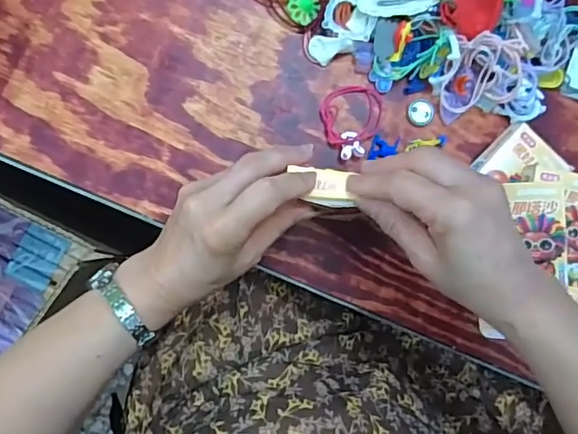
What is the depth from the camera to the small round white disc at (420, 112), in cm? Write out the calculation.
Edge pixels: (406, 112), (435, 112)
Actual size parallel to the image plane ~ 2.5 cm
Apparent size = 435 - 406 = 29 px
Focal length ~ 530 px
Distance = focal length * actual size / apparent size = 530 * 2.5 / 29 = 45.7 cm
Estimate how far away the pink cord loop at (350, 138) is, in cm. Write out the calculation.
Edge pixels: (348, 85), (348, 160)
Actual size parallel to the image plane ~ 6.4 cm
Apparent size = 160 - 85 = 75 px
Distance = focal length * actual size / apparent size = 530 * 6.4 / 75 = 45.2 cm
